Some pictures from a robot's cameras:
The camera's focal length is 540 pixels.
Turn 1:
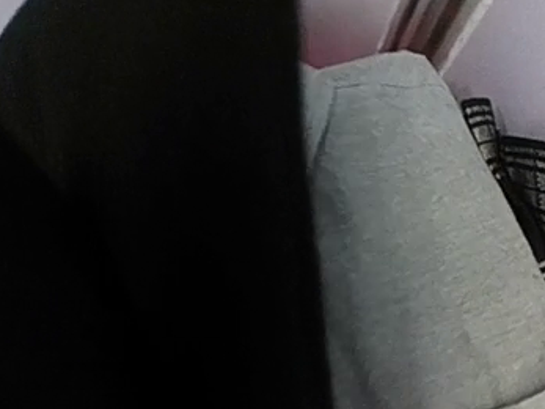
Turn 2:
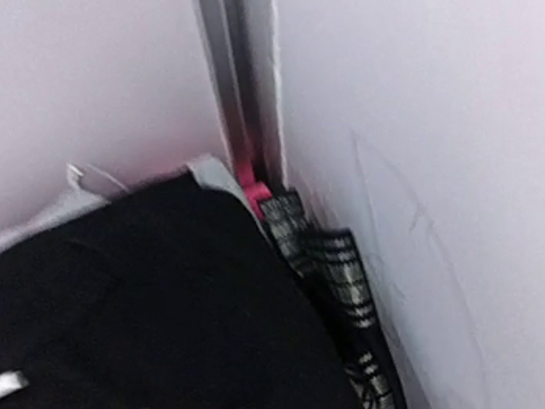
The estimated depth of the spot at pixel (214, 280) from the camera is 219 millimetres.
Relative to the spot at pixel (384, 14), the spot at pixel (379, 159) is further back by 38 millimetres.
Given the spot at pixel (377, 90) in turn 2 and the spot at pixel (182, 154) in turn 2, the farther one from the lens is the spot at pixel (182, 154) in turn 2.
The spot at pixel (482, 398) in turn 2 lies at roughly 126 millimetres from the camera.
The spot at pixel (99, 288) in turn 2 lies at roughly 216 millimetres from the camera.
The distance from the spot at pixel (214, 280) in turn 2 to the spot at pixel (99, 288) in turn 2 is 49 millimetres.
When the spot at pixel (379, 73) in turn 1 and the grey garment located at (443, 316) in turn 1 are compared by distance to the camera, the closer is the grey garment located at (443, 316) in turn 1.
